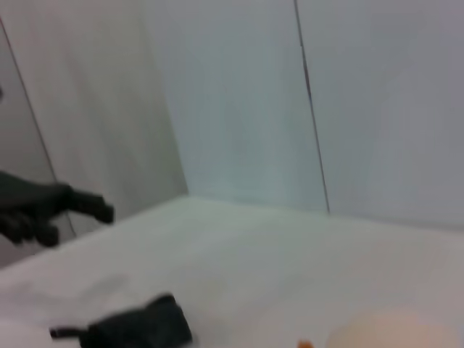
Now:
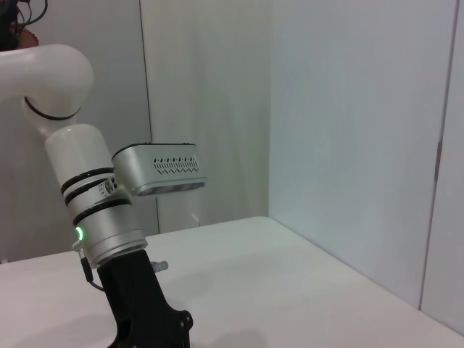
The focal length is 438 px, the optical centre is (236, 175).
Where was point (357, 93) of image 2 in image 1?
[230, 43]
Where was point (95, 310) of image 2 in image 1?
[42, 288]
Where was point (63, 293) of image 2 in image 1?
[5, 288]
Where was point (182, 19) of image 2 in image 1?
[55, 43]
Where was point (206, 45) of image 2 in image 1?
[86, 59]
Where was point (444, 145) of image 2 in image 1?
[307, 58]
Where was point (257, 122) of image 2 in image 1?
[155, 115]
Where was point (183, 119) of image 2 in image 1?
[81, 139]
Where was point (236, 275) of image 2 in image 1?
[170, 229]
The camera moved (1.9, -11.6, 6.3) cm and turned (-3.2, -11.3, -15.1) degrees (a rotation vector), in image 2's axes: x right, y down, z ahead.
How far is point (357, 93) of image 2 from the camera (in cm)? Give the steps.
In image 1: (230, 43)
Lens distortion: small
Without the rotation = (230, 43) rotated by (3.2, 11.3, 15.1) degrees = (357, 27)
Shift in y = 27 − 93 = -66 px
Pixels from centre = 27 − 175 = -148 px
Depth = (focal length × move down − pixels from centre × move ahead) ÷ shift = (438 × (-11.6) − (-148) × 6.3) ÷ (-66) = (-5080.8 − (-932.4)) ÷ (-66) = -4148.4 ÷ (-66) = 62.9 cm
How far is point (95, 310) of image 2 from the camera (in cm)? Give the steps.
In image 1: (42, 288)
Lens distortion: small
Without the rotation = (42, 288) rotated by (3.2, 11.3, 15.1) degrees = (121, 217)
Shift in y = 217 − 310 = -93 px
Pixels from centre = 217 − 175 = 42 px
Depth = (focal length × move down − pixels from centre × move ahead) ÷ shift = (438 × (-11.6) − 42 × 6.3) ÷ (-93) = (-5080.8 − 264.6) ÷ (-93) = -5345.4 ÷ (-93) = 57.5 cm
